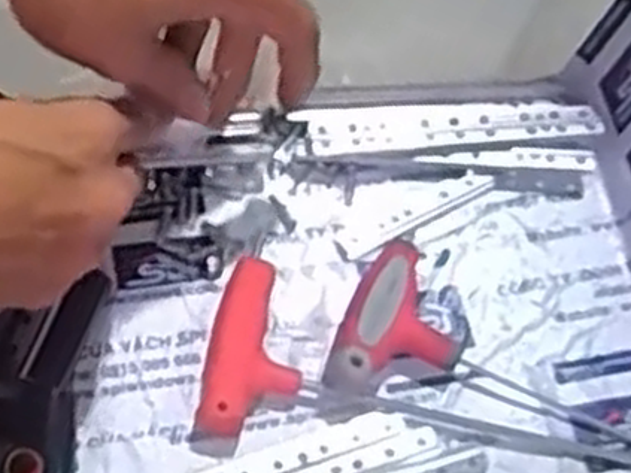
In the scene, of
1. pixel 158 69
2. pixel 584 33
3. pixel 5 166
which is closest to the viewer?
pixel 5 166

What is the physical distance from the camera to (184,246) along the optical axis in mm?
484

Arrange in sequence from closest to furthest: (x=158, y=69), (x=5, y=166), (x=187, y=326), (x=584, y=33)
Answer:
(x=5, y=166)
(x=158, y=69)
(x=187, y=326)
(x=584, y=33)

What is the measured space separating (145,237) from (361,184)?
0.330 feet

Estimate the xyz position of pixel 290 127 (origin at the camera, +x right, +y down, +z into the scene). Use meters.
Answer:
(-0.012, -0.049, 0.506)

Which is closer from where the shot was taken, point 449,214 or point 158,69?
point 158,69

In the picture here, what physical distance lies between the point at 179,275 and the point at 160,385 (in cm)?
5.0

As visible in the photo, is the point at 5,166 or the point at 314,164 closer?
the point at 5,166

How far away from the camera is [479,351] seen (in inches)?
18.54

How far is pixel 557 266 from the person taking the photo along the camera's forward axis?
0.49 m

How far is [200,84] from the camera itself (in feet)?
1.48

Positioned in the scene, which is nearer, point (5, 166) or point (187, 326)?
point (5, 166)

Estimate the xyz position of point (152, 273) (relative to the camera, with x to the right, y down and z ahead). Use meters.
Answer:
(-0.070, 0.016, 0.476)

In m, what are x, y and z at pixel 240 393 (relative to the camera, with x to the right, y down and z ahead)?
(-0.029, 0.061, 0.432)

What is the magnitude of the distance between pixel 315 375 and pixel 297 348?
1.4 centimetres

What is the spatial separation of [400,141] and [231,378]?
0.452 feet

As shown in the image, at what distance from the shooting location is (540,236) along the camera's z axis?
49.7 centimetres

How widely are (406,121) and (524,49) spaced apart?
6.7 centimetres

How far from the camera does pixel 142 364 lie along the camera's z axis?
456 millimetres

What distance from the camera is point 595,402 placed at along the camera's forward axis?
18.08 inches

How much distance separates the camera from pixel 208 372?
44.2cm

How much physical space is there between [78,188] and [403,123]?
0.582 ft

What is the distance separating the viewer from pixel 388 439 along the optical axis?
1.453 ft
